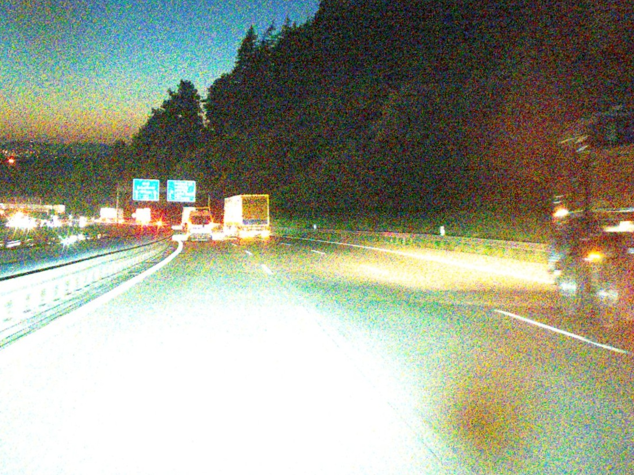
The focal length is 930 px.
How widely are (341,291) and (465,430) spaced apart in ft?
49.3

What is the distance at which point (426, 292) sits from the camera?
73.4 feet

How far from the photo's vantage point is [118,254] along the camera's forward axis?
26092 mm

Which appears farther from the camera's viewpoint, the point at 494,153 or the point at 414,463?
the point at 494,153

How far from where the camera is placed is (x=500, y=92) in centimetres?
7263

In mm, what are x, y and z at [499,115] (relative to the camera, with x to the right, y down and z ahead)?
(14063, -8998, 73489)

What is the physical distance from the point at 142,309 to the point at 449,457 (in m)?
11.3

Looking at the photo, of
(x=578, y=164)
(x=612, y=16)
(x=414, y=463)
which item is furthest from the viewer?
(x=612, y=16)

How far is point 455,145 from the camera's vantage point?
7591 cm

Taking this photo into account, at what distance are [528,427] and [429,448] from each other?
47.1 inches

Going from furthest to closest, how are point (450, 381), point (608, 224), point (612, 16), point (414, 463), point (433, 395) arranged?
point (612, 16) → point (608, 224) → point (450, 381) → point (433, 395) → point (414, 463)

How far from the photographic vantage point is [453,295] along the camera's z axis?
21312 millimetres

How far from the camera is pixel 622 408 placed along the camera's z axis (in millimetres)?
8373

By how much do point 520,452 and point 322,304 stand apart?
1193cm

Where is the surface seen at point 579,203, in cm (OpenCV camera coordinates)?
(463, -57, 1700)

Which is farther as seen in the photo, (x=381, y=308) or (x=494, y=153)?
(x=494, y=153)

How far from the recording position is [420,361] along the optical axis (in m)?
11.1

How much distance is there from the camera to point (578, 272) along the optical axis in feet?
56.4

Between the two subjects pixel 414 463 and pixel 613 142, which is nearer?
pixel 414 463

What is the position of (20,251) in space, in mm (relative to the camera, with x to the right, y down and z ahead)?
(-4366, 194, 13477)

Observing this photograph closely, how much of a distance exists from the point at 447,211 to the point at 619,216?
50770mm

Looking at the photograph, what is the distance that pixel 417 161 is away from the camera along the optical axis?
79.8m

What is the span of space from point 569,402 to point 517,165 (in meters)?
49.7
